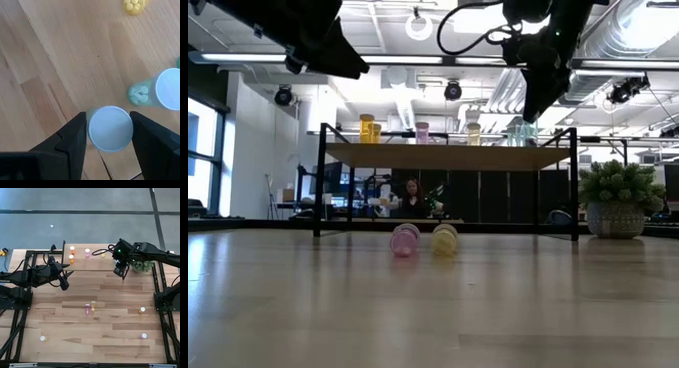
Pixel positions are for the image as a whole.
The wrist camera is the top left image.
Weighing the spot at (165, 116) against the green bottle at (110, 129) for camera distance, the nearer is the green bottle at (110, 129).
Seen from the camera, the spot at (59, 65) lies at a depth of 154 millimetres.
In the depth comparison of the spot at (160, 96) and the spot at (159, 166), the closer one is the spot at (159, 166).
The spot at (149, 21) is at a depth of 164 millimetres.
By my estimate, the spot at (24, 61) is 295 millimetres from the camera.
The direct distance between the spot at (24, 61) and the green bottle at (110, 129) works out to 252 millimetres.
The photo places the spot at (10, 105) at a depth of 288 millimetres.
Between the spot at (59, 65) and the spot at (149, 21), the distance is 102 millimetres.
